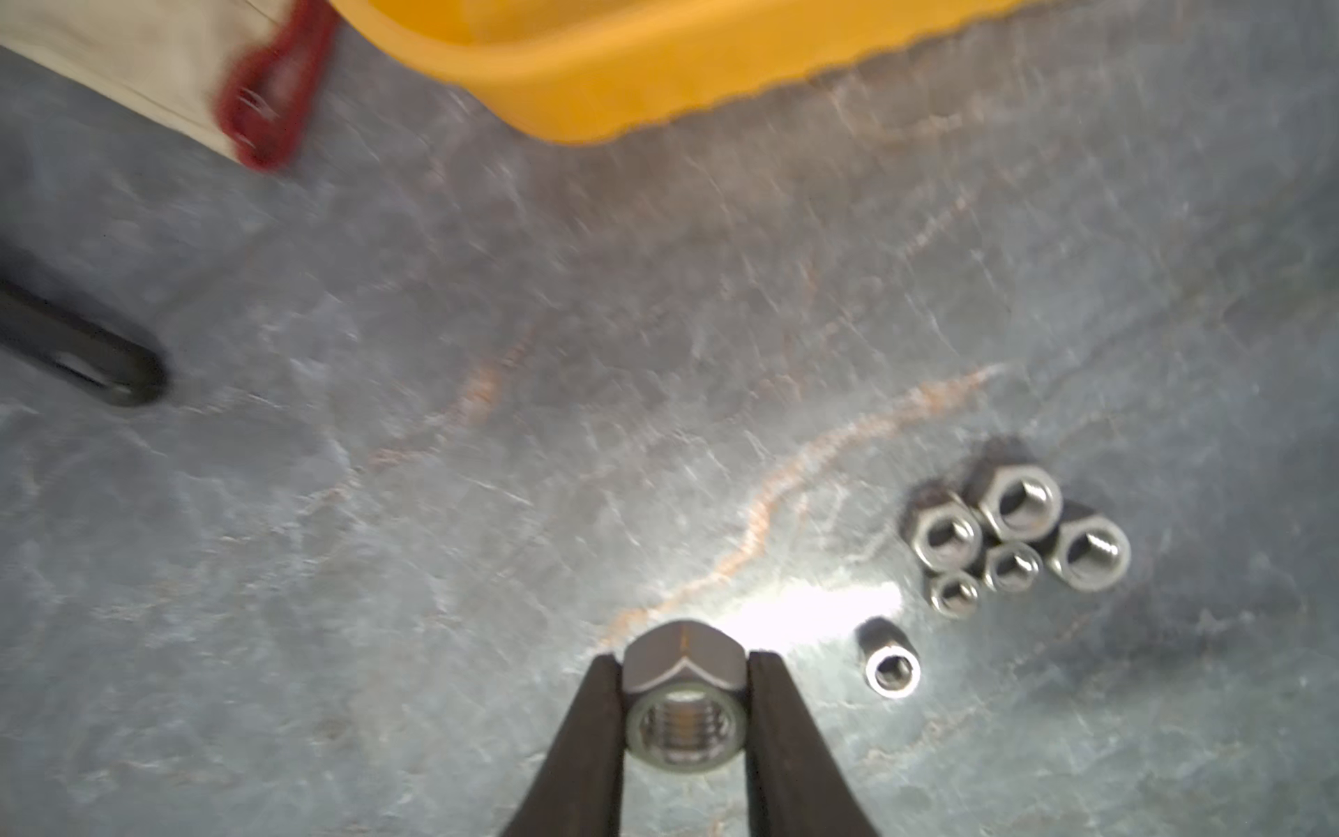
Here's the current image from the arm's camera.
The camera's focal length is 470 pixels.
For the nut at <685, 667>, the width is 0.021 m.
The actual distance between the yellow storage box at <583, 71> and the nut at <685, 667> is close to 0.118 m.
Between the nut at <685, 667> and the yellow storage box, the one lying at greater depth is the yellow storage box.
